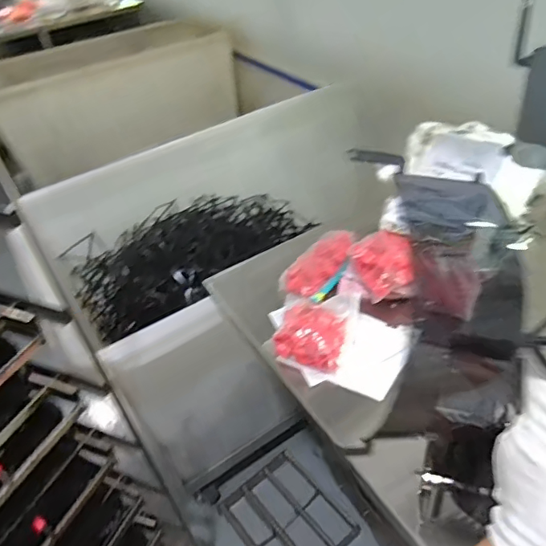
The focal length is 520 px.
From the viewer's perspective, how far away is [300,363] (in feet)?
2.516

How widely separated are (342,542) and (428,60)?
4.803 feet

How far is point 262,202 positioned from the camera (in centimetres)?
180.8

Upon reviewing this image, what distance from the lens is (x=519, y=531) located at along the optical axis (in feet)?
0.881

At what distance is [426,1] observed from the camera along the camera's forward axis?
1500mm

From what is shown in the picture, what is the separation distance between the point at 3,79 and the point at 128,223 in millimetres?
1279

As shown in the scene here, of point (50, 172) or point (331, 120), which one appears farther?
point (50, 172)

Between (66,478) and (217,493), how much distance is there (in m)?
0.577

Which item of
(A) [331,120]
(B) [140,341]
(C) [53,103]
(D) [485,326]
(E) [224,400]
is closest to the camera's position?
(D) [485,326]

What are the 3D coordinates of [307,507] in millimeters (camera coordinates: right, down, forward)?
(94, 627, 1395)

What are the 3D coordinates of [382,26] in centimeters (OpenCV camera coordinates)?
(36.1, -81.1, 164.9)

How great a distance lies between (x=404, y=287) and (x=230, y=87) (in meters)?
2.193

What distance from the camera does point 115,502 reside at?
1.110 meters

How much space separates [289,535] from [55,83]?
2141 mm

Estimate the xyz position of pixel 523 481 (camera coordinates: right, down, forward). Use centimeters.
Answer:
(13.5, 11.2, 27.0)

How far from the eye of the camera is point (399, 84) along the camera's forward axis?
1796 mm

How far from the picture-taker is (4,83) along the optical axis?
8.003 ft

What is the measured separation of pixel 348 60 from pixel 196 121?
3.737 feet

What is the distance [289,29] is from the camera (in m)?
1.992

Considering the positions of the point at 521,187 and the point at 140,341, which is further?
the point at 140,341

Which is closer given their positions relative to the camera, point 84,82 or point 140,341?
point 140,341

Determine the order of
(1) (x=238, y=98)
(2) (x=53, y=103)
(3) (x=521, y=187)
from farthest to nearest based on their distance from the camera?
(1) (x=238, y=98), (2) (x=53, y=103), (3) (x=521, y=187)

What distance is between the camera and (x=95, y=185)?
163.7 cm
